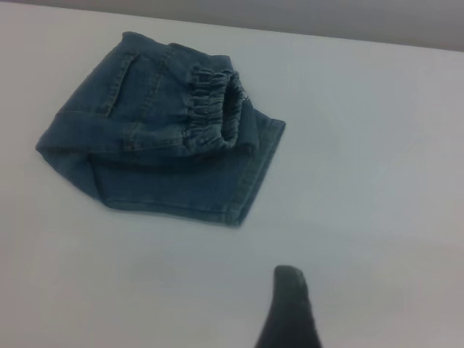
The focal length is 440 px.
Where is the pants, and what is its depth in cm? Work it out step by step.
Position in the image: (146, 166)
Endpoints: (74, 92), (265, 173)
Apparent size = sqrt((265 - 74)**2 + (173 - 92)**2) = 207 px
Physical size ~ 28.0 cm
Distance from the camera = focal length * physical size / apparent size = 440 * 28.0 / 207 = 59.5 cm
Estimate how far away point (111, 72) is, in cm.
60.5
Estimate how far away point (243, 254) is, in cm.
49.7
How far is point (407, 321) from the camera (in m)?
0.451
